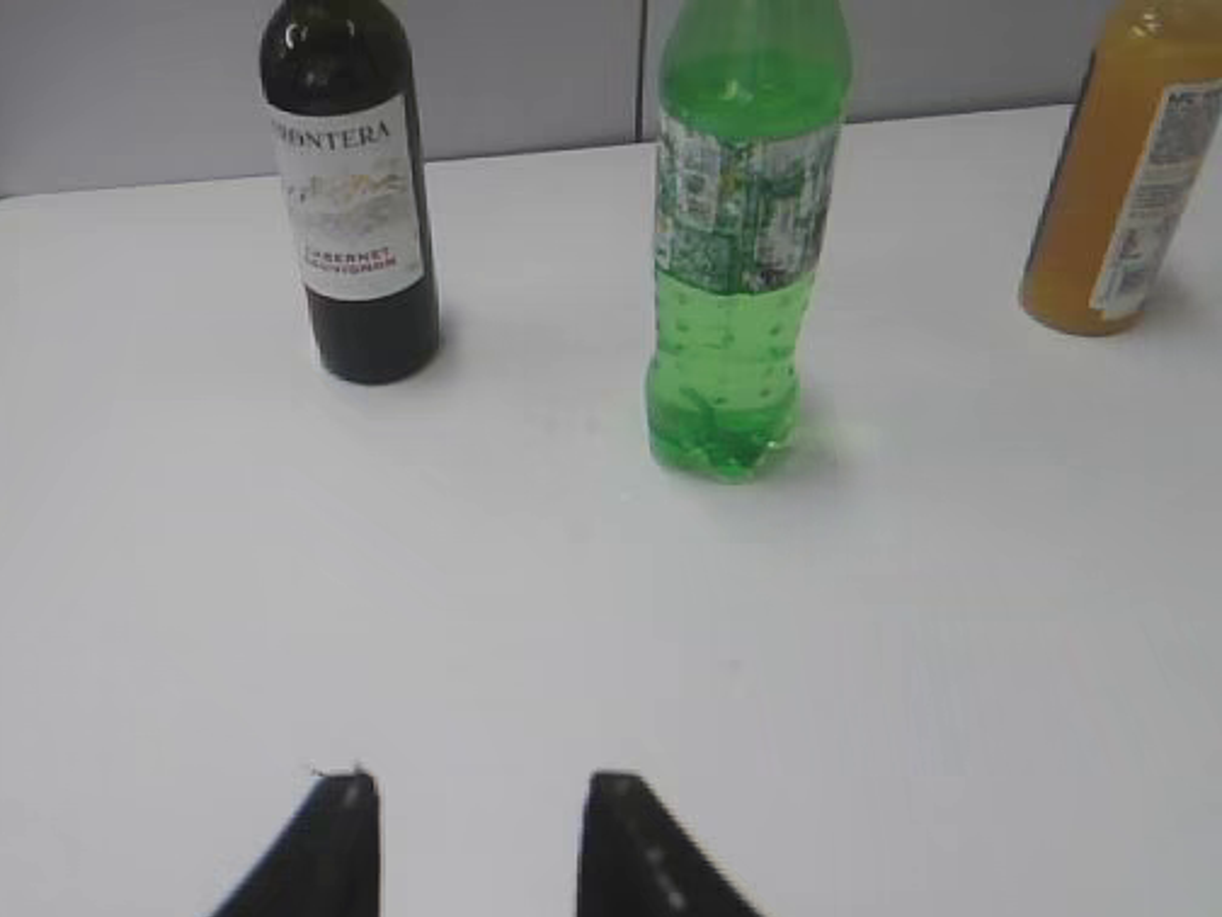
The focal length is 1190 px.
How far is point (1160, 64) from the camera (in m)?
0.447
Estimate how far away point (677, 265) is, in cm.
42.4
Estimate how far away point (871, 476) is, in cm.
49.4
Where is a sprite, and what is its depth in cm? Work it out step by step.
Location: (738, 231)
Edges: (656, 232), (823, 242)
Span in the image = sqrt((823 - 656)^2 + (242 - 232)^2) = 167 px
True span ≈ 5.7 cm
Distance = focal length * true span / span in the image = 1190 * 5.7 / 167 = 40.6 cm
